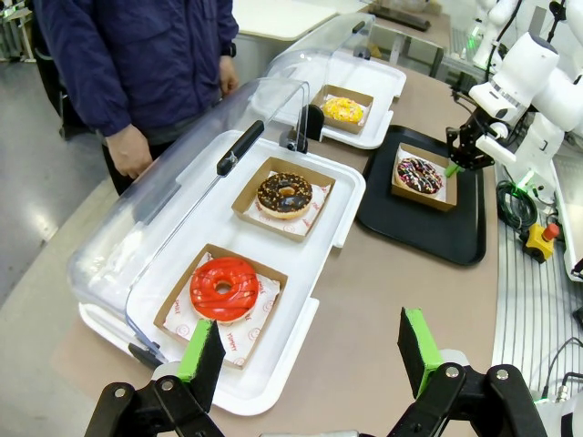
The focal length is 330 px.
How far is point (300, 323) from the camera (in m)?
0.420
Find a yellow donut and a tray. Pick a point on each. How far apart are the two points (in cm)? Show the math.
Yellow donut: pixel (339, 108), depth ≈ 71.2 cm
Tray: pixel (452, 236), depth ≈ 56.2 cm
Offset in the image plane ≈ 34.8 cm
Depth offset = 71.2 − 56.2 = 15.0 cm
Total distance = √(offset in the image plane² + depth offset²) = √(34.8² + 15.0²) = 37.9 cm
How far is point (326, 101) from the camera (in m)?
0.788
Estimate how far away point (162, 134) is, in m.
0.632
